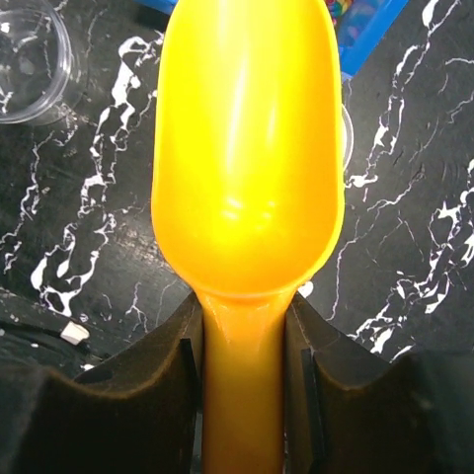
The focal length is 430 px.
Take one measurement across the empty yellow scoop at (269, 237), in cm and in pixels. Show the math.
Actual size ≈ 5.4 cm
Edge pixels: (155, 237), (338, 237)
Size in pixels = 338 − 155 = 183 px
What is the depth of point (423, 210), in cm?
35.5
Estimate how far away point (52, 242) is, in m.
0.33
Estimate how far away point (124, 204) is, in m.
0.33
